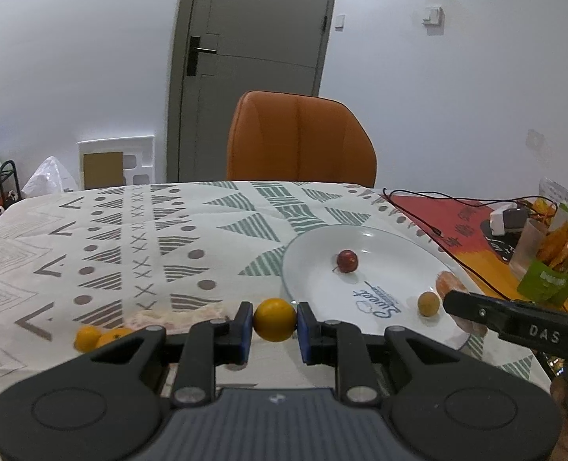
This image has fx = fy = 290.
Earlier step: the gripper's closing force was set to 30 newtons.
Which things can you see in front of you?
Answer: Table, patterned cloth, plate, small fruits, chair, door, cables, gripper.
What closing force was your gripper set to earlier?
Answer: My gripper's closing force was set to 30 newtons.
Tell me how far into the scene the patterned tablecloth seen at (x=130, y=252) sits, measured from the camera. I need it in cm. Roughly is fine. Just the number.
Answer: 30
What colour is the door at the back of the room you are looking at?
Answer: Grey.
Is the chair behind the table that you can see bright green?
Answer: No, the chair behind the table is brownish orange.
distance the orange chair seen at (x=299, y=138) and the patterned tablecloth seen at (x=130, y=252)
I need it in cm. Roughly is fine. Just the number.
Answer: 64
Out of the small red fruit seen at (x=347, y=260) and the little tan round fruit seen at (x=427, y=304), which one is the farther away?
Answer: small red fruit
